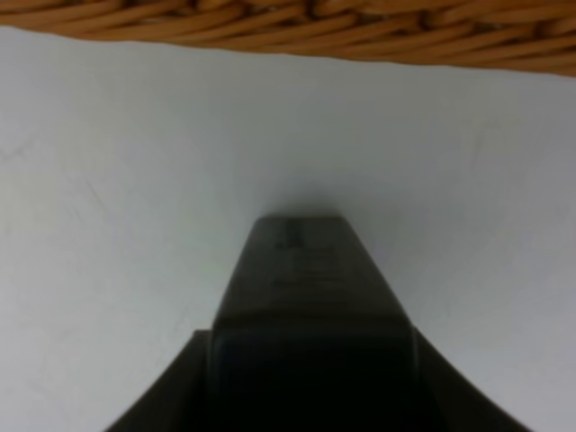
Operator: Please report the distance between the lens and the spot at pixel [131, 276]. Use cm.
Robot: 19.4 cm
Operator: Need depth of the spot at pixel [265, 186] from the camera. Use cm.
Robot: 19.1 cm
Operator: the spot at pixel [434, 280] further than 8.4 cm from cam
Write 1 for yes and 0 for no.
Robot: 1
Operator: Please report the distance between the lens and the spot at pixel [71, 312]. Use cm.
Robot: 19.6 cm
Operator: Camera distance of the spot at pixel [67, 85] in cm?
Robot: 18.5 cm
